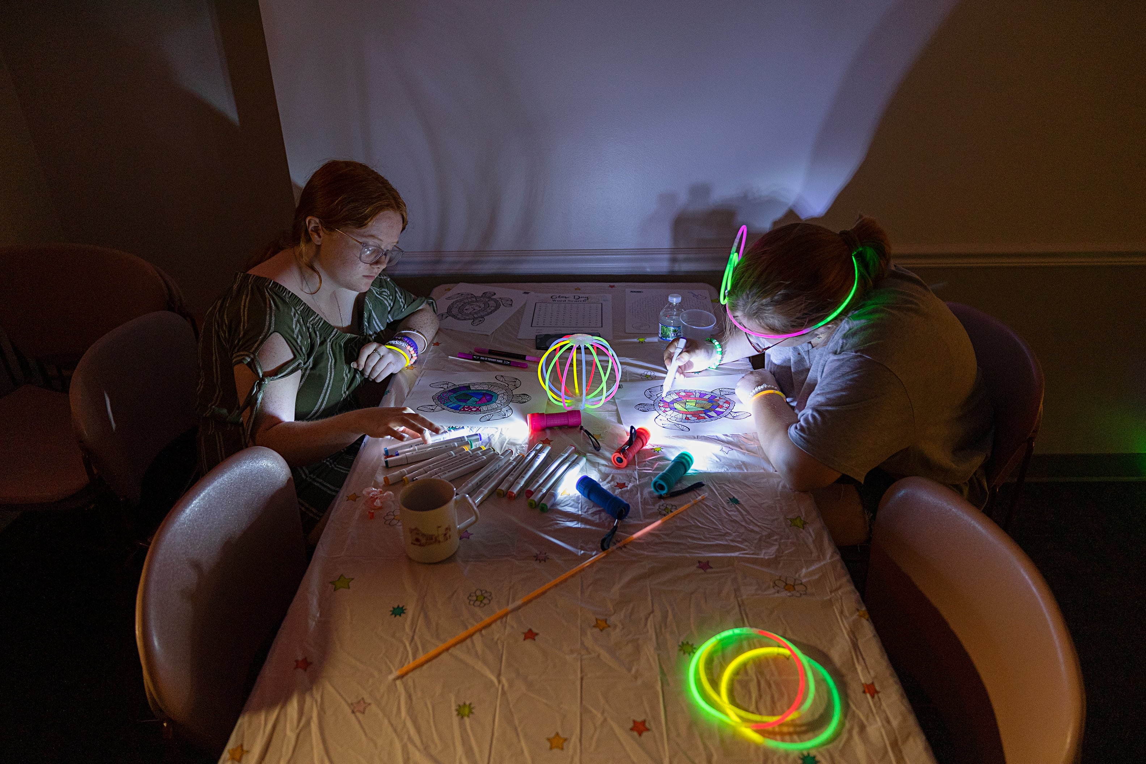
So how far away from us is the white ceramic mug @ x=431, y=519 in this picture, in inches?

33.5 inches.

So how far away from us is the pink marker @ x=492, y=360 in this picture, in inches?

53.5 inches.

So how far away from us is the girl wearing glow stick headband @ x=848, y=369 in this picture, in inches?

40.5 inches.

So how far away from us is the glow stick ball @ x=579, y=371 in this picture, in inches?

52.4 inches.

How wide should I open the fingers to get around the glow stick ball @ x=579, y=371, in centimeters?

12.2 centimeters.

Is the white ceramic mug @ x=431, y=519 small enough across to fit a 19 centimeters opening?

Yes.

